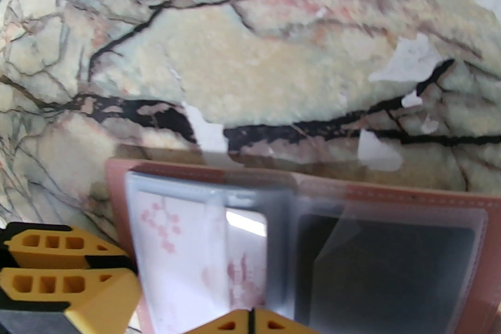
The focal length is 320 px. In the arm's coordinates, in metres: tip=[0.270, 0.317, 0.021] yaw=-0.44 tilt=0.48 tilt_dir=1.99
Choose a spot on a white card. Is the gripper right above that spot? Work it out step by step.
White card: at (171, 255)
Where the gripper would land: (271, 284)
Gap right in the picture ≈ -0.042 m
Gap up in the picture ≈ 0.001 m
Picture right, in the arm's axes = (cos(yaw), sin(yaw)) = (cos(-0.44), sin(-0.44)) = (0.905, -0.426)
Picture up, in the arm's axes = (-sin(yaw), cos(yaw)) = (0.426, 0.905)
Move = gap right * picture right + gap up * picture up = -0.042 * (0.905, -0.426) + 0.001 * (0.426, 0.905) = (-0.038, 0.019) m
Goal = tip + move = (0.270, 0.317) + (-0.038, 0.019) = (0.232, 0.336) m
Distance to move = sqrt((-0.038)^2 + 0.019^2) = 0.042 m
Lined up (within 0.02 m)? 0.042 >= 0.02, so no
